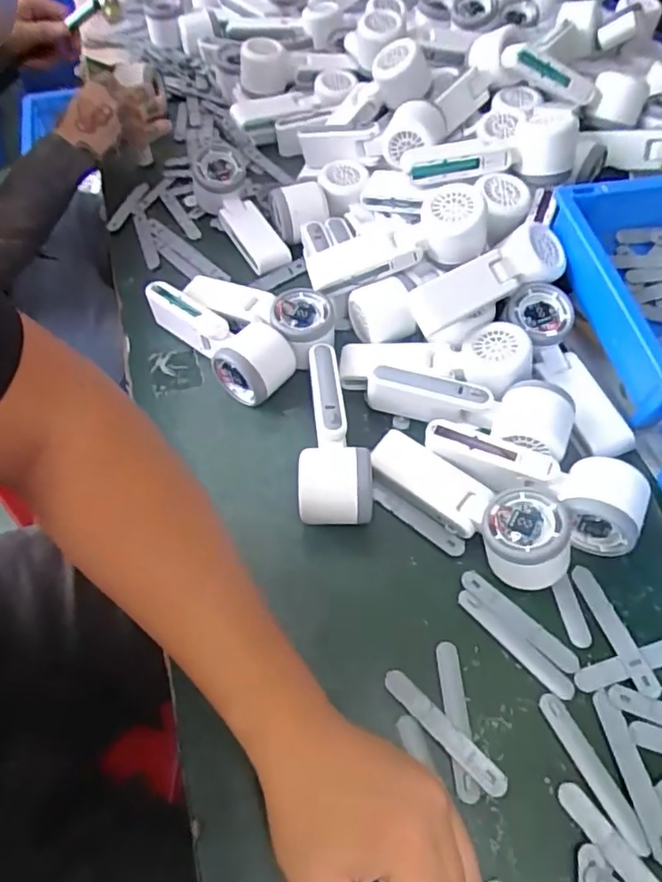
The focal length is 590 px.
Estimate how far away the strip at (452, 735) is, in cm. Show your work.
Opposite edges: (387, 673), (505, 795)
Physical span: about 11.0 cm
Span in pixels = sqrt((505 - 387)^2 + (795 - 673)^2) = 170 px
Distance = focal length * physical span / span in pixels = 590 * 11.0 / 170 = 38.2 cm
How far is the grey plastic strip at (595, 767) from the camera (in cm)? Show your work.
Opposite edges: (542, 695), (648, 857)
Physical span: about 12.2 cm
Span in pixels = sqrt((648 - 542)^2 + (857 - 695)^2) = 194 px
Distance = focal length * physical span / span in pixels = 590 * 12.2 / 194 = 37.1 cm
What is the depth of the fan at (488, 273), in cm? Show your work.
Opposite edges: (417, 326), (559, 240)
Physical span: about 14.7 cm
Span in pixels = sqrt((559 - 417)^2 + (326 - 240)^2) = 166 px
Distance = focal length * physical span / span in pixels = 590 * 14.7 / 166 = 52.2 cm
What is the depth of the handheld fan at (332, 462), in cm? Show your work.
Opposite edges: (330, 345), (330, 526)
Physical span: about 15.1 cm
Span in pixels = 526 - 345 = 181 px
Distance = focal length * physical span / span in pixels = 590 * 15.1 / 181 = 49.2 cm
